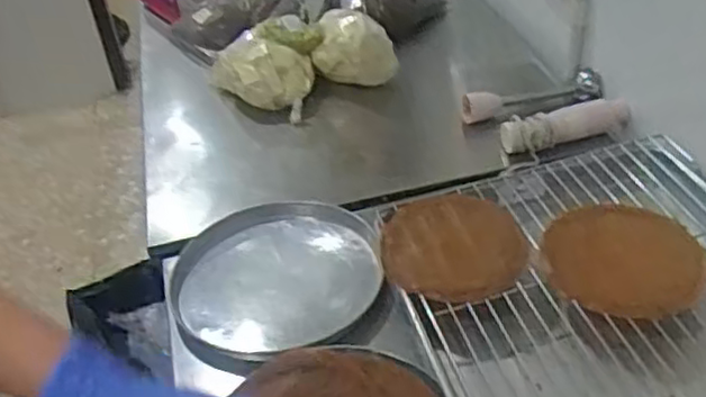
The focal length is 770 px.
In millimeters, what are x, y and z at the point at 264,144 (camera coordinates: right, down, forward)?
(-136, -83, 1186)

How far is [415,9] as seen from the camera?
1400 millimetres

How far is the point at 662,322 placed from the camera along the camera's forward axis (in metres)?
0.766

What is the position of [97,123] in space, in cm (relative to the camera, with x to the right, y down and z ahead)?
(-79.4, -23.4, 238.1)

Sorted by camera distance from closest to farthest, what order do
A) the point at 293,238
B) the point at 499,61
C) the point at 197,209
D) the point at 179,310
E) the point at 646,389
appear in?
the point at 646,389 → the point at 179,310 → the point at 293,238 → the point at 197,209 → the point at 499,61

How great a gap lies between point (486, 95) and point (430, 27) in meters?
0.313

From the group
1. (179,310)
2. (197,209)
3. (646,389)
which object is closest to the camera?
(646,389)

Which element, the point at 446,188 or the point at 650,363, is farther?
the point at 446,188

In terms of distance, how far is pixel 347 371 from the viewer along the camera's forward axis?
0.725 metres

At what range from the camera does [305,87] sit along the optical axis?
3.969ft

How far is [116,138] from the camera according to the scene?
2.317 meters

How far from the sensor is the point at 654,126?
3.495 feet

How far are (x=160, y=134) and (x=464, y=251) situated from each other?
56.2 cm

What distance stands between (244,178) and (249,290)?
9.49 inches

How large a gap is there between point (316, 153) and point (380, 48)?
0.618 feet

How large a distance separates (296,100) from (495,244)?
1.418 feet

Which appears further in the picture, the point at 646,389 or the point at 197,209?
the point at 197,209

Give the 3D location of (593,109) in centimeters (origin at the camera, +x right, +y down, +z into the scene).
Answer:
(34.3, -12.7, 110.0)

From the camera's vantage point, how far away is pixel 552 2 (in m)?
1.207

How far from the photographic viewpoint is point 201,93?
1268 millimetres

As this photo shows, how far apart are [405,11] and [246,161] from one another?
44.9 cm

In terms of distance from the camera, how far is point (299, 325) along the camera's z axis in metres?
0.854

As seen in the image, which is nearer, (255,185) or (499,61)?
(255,185)
